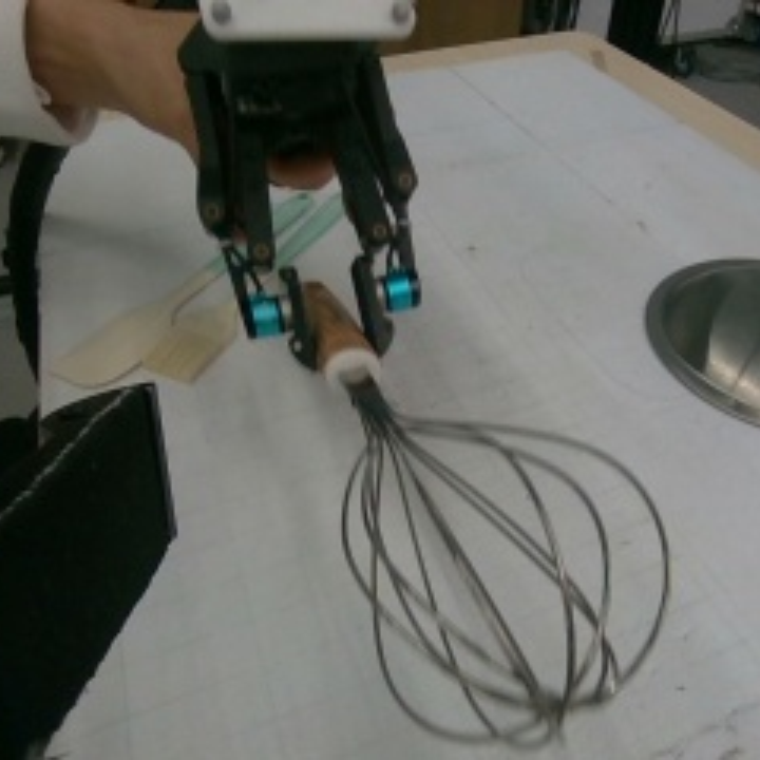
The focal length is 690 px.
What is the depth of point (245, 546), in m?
0.284
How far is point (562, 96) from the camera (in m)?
0.615
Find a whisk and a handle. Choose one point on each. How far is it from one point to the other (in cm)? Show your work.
Whisk: at (482, 568), depth ≈ 27.6 cm
Handle: at (349, 359), depth ≈ 23.4 cm
Difference across the image ≈ 9.6 cm
Depth difference = 27.6 − 23.4 = 4.2 cm
Straight-line distance = √(difference across the image² + depth difference²) = √(9.6² + 4.2²) = 10.5 cm
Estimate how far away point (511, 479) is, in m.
0.308
